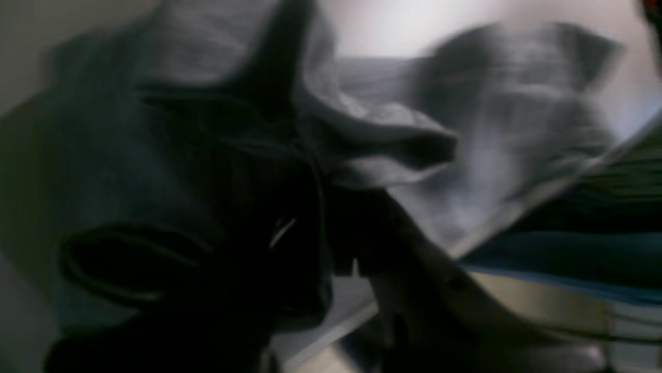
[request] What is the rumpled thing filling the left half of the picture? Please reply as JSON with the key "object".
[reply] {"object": "dark grey cloth"}
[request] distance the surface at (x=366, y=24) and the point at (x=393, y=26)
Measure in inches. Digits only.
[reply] 1.0
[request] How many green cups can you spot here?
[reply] There are no green cups in view.
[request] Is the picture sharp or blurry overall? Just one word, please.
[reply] Blurry
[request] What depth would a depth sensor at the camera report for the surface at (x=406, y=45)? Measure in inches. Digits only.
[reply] 8.8
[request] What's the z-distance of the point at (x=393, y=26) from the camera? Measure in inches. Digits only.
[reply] 8.9
